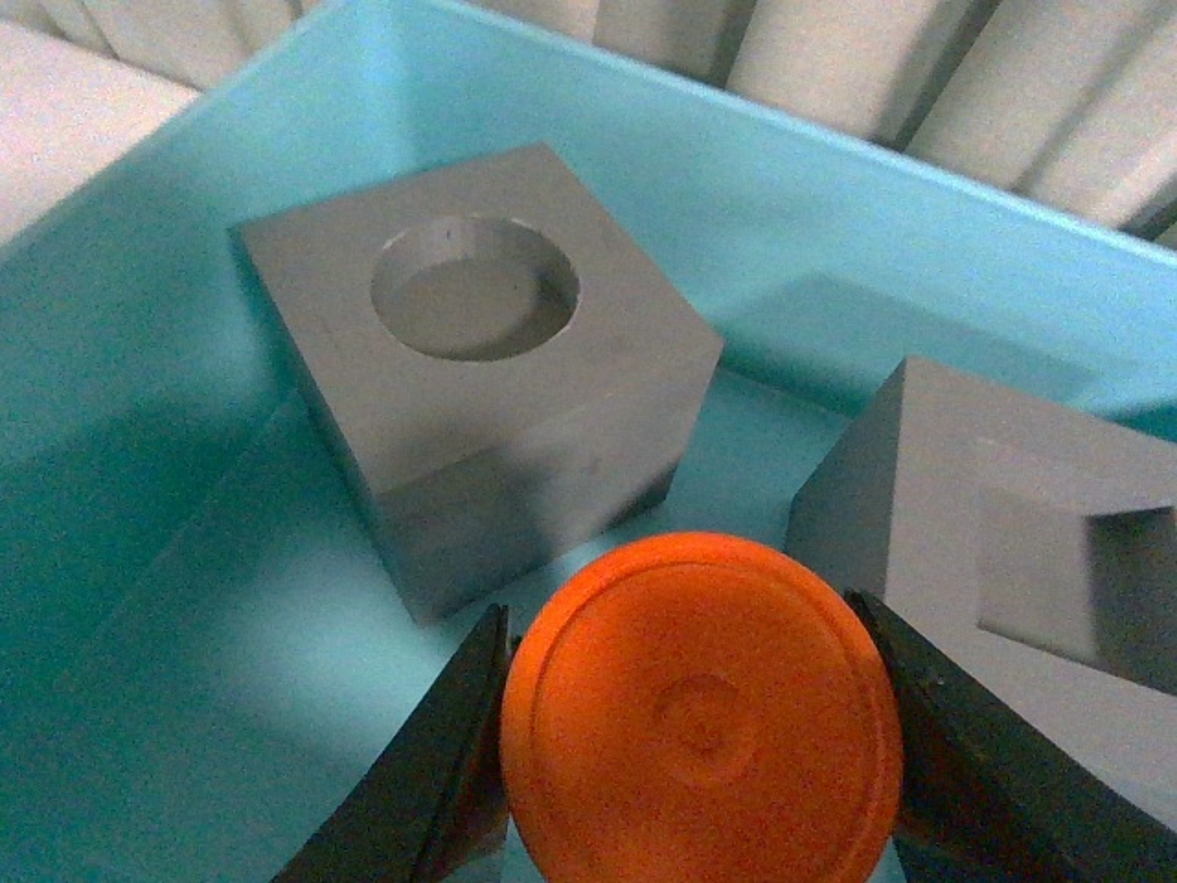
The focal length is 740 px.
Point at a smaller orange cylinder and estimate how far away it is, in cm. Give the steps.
Position in the image: (703, 707)
Edges: (502, 708), (896, 708)
Apparent size = 896 - 502 = 394 px
Real size ≈ 4.4 cm
Depth = focal length × real size / apparent size = 740 × 4.4 / 394 = 8.3 cm
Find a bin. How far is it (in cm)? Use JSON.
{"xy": [148, 368], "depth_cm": 18.3}
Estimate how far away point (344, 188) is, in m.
0.234
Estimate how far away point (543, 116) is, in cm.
22.7
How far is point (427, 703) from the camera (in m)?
0.077
